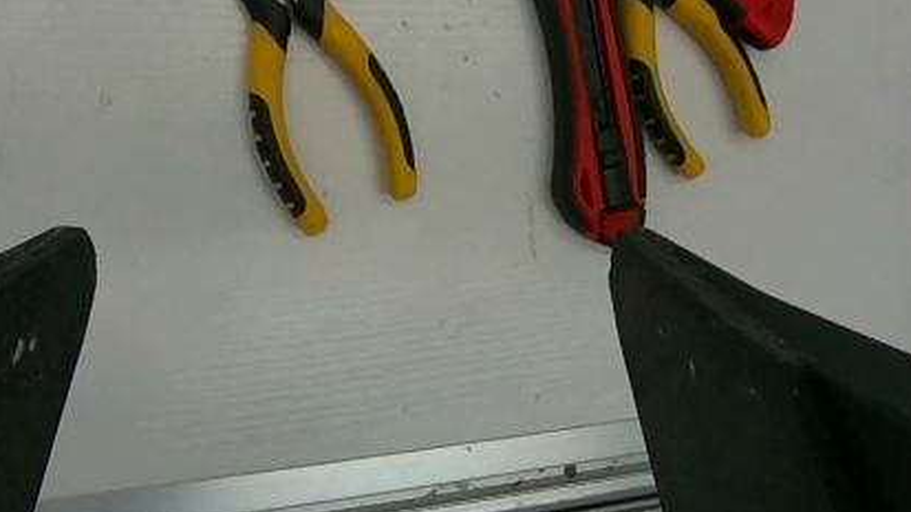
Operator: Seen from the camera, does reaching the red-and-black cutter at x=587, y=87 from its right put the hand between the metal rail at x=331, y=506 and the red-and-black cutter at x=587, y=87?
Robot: No.
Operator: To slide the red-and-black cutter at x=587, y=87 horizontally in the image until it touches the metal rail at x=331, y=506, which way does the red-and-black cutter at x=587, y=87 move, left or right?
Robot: Left.
